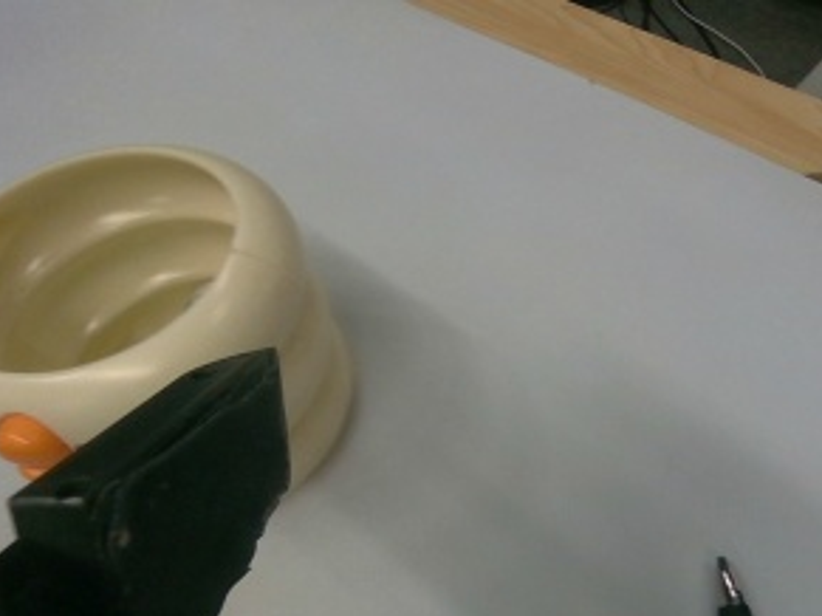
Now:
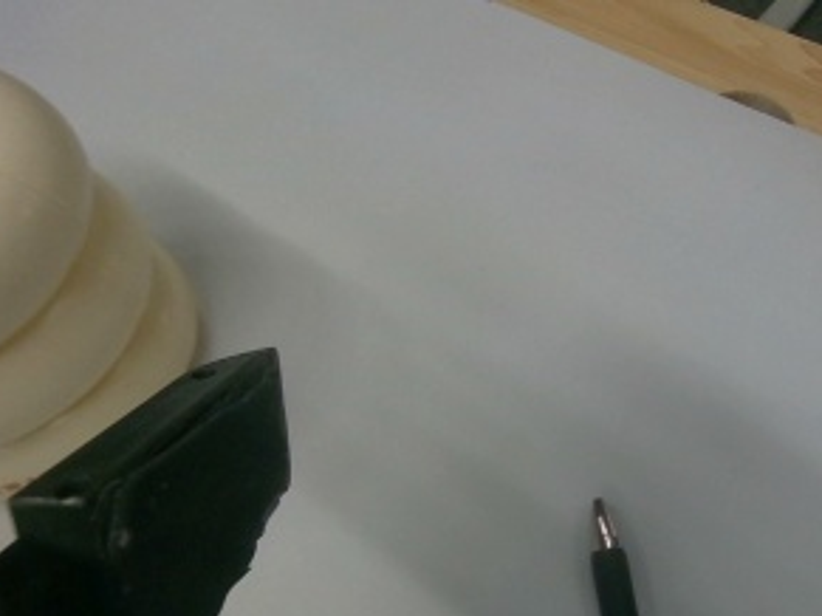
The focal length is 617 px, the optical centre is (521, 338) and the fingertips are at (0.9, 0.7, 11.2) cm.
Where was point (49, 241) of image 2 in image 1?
[281, 312]
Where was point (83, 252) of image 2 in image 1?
[297, 320]
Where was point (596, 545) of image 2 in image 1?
[722, 600]
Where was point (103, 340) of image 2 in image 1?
[297, 398]
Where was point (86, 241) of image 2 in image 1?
[300, 310]
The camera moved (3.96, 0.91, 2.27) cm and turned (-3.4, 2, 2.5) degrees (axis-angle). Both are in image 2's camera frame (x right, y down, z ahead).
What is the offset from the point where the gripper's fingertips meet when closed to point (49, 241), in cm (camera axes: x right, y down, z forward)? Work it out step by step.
Same point in image 1: (281, 312)
Lens distortion: small
With the camera's turn undone = (281, 312) rotated by (3.4, -2, -2.5) degrees = (253, 286)
Shift in x = 253 - 49 = 204 px
Pixels from centre = 253 - 521 = -268 px
Depth = (focal length × move right - pixels from centre × move ahead) / shift = (617 × 3.96 - (-268) × 2.27) / 204 = (2443.32 - (-608.36)) / 204 = 3051.68 / 204 = 15.0 cm
Right of the camera = (x - centre x) × depth / focal length = (49 - 521) × 15.0 / 617 = -11.5 cm
Down from the camera = (y - centre y) × depth / focal length = (241 - 338) × 15.0 / 617 = -2.4 cm
Offset = (right, down, depth) - fingertips = (-11.5, -2.4, 15.0) - (0.9, 0.7, 11.2) = (-12.4, -3.1, 3.8) cm
Would closing now pinch that exact spot? no
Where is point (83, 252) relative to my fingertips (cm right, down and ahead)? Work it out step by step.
Same point in image 1: (297, 320)
Lens distortion: small
With the camera's turn undone = (297, 320) rotated by (3.4, -2, -2.5) degrees = (270, 293)
Shift in x = 270 - 83 = 187 px
Pixels from centre = 270 - 521 = -251 px
Depth = (focal length × move right - pixels from centre × move ahead) / shift = (617 × 3.96 - (-251) × 2.27) / 187 = (2443.32 - (-569.77)) / 187 = 3013.09 / 187 = 16.1 cm
Right of the camera ≈ -11.6 cm
Down from the camera ≈ -2.3 cm
Offset = (right, down, depth) - fingertips = (-11.6, -2.3, 16.1) - (0.9, 0.7, 11.2) = (-12.5, -3.0, 4.9) cm
Would closing now pinch that exact spot? no
